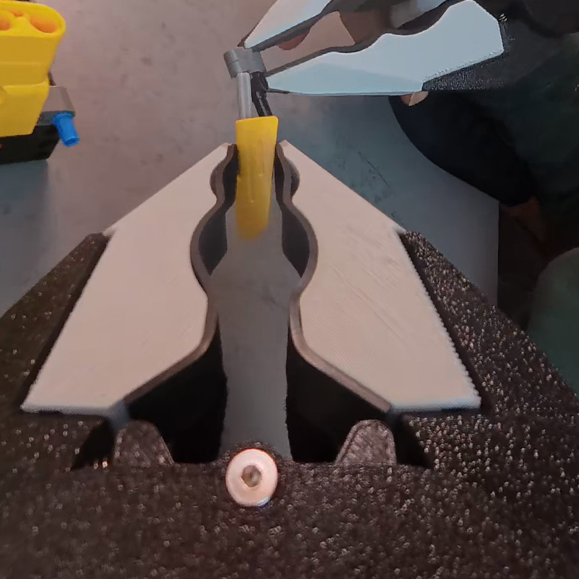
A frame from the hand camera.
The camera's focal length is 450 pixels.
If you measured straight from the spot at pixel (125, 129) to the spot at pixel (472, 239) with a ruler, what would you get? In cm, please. around 24.7 cm
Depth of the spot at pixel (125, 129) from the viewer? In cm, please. around 15.9 cm
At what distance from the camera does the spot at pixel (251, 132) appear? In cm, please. around 13.3 cm
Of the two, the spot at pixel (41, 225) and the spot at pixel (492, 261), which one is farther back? the spot at pixel (492, 261)
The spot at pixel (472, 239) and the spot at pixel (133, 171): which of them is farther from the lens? the spot at pixel (472, 239)
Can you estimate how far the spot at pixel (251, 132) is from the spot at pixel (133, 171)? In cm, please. around 5.3 cm
